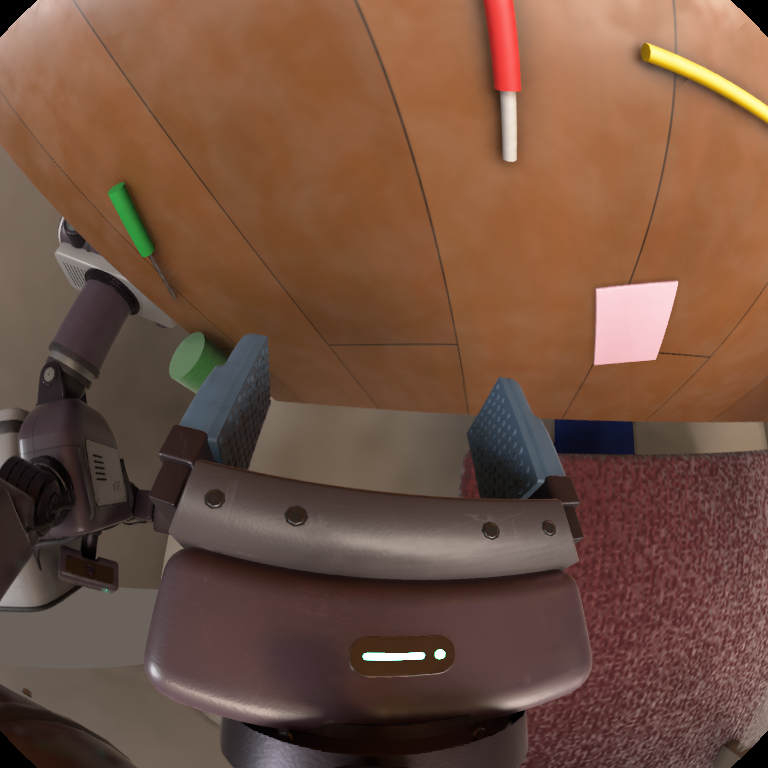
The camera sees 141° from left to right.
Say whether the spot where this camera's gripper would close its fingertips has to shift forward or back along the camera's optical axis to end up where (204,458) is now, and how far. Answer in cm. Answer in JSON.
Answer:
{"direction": "back", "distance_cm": 5.9}

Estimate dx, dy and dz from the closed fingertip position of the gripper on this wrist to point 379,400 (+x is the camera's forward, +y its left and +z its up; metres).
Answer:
(0.328, 0.005, -0.021)

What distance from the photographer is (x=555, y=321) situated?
0.226 metres

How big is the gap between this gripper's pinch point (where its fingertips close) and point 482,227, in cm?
12.1

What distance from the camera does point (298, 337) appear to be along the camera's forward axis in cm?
33.4

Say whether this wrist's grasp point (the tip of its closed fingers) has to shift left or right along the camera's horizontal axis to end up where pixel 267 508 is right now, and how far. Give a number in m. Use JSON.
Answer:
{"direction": "left", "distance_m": 0.022}

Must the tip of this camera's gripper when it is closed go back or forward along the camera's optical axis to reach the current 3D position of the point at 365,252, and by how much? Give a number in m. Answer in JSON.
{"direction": "forward", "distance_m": 0.075}

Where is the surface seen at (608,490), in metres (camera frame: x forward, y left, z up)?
(0.374, -0.346, -0.164)

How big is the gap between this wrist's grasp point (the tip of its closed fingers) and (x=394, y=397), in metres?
0.307

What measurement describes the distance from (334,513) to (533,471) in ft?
0.215

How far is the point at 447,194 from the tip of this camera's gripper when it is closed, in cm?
11.8

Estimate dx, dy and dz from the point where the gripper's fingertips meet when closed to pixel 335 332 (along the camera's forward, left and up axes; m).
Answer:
(0.180, 0.047, 0.055)

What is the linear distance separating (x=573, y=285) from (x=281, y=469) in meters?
1.190

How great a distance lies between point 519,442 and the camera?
102 mm

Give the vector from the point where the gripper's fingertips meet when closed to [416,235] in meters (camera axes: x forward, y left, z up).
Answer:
(0.053, -0.023, 0.098)

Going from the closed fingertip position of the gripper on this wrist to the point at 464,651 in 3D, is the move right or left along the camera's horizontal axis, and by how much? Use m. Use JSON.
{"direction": "right", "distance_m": 0.017}

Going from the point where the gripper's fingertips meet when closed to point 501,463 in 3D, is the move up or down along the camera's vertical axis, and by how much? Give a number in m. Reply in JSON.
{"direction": "down", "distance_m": 0.028}

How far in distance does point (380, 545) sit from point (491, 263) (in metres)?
0.191

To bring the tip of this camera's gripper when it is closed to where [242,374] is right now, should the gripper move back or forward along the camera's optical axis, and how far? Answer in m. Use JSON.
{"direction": "back", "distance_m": 0.037}

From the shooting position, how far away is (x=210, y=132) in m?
0.122
